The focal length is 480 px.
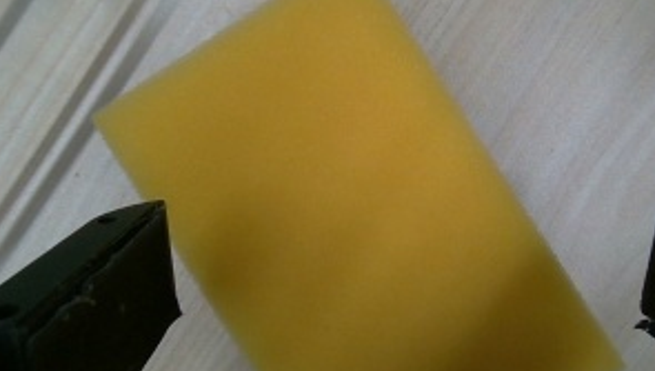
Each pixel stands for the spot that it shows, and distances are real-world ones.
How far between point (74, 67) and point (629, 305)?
177 mm

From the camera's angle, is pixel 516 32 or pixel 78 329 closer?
pixel 78 329

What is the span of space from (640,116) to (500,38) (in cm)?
4.7

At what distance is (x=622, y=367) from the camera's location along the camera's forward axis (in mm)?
133

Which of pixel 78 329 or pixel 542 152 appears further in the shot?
pixel 542 152

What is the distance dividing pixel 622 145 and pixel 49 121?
0.551 ft

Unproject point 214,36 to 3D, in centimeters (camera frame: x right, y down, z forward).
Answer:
(-3.2, -4.2, 14.0)

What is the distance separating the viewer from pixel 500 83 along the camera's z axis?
0.450 ft

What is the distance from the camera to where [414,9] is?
5.48 inches

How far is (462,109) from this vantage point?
138 millimetres

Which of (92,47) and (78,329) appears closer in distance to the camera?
(78,329)

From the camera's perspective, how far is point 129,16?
146 mm

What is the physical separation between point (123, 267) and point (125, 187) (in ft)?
0.250

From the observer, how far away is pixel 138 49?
146mm

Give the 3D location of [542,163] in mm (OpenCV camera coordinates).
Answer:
(63, -6, 136)

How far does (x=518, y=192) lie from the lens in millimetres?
137

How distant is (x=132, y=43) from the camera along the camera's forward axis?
14.6cm

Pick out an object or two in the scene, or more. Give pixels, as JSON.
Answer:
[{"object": "yellow sponge", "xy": [356, 212]}]
